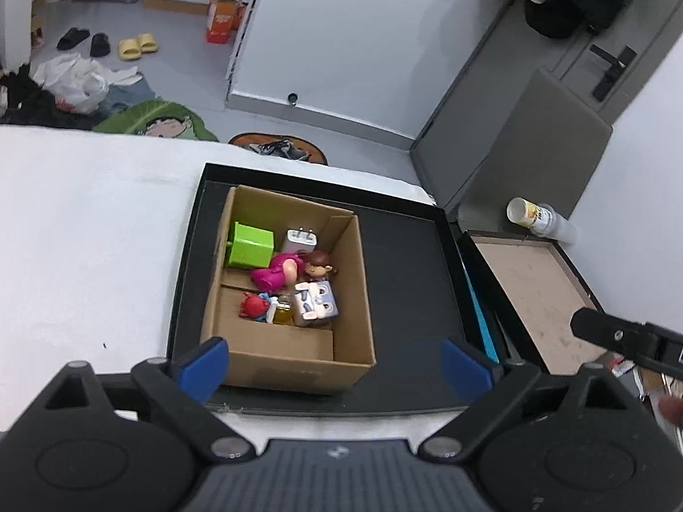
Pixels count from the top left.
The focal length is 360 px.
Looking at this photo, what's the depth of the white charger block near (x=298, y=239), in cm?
44.5 cm.
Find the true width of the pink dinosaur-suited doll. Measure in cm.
3.6 cm.
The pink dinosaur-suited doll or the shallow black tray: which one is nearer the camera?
The pink dinosaur-suited doll.
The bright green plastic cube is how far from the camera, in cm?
40.8 cm.
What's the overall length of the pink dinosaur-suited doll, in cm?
6.5 cm.
